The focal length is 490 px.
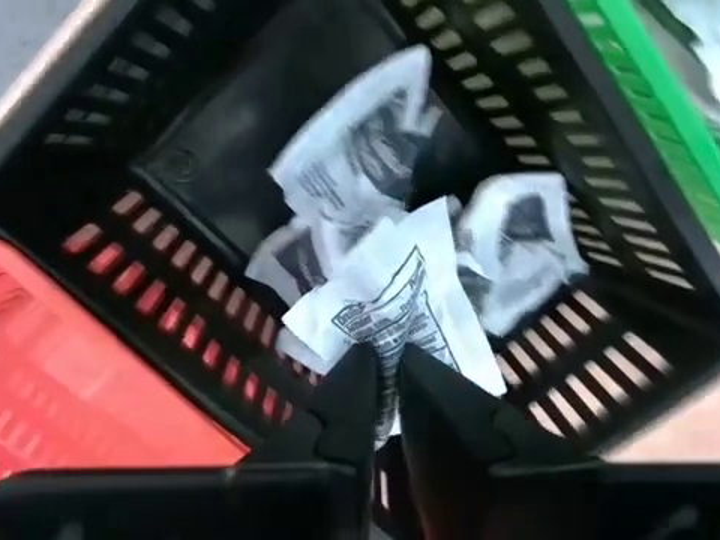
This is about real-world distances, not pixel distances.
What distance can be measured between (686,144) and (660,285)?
0.051 m

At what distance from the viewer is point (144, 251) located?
4.81 inches

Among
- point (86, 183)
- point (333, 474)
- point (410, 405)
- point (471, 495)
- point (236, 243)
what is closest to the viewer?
point (333, 474)

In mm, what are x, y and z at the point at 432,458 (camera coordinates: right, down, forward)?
(12, 30, 78)

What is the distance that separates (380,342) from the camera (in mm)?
103

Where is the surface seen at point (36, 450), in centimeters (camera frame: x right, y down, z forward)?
(-11.8, 6.6, 16.9)

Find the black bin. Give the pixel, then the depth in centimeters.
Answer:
(123, 150), 12.5 centimeters

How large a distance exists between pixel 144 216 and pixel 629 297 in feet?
0.470

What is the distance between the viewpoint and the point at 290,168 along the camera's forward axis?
0.418 feet

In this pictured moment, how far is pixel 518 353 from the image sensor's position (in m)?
0.164

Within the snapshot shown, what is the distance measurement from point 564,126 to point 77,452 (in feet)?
0.624

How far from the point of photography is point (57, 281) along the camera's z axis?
0.095 metres

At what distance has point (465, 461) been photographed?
0.063 metres

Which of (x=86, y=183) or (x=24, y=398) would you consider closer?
(x=86, y=183)

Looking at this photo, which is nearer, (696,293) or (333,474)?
(333,474)

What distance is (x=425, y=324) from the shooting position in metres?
0.105

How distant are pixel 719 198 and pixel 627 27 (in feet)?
0.138

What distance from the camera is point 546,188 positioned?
133mm

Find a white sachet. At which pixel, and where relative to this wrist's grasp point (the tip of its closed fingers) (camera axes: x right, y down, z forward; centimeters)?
(401, 306), offset (0.4, -1.2, -0.7)
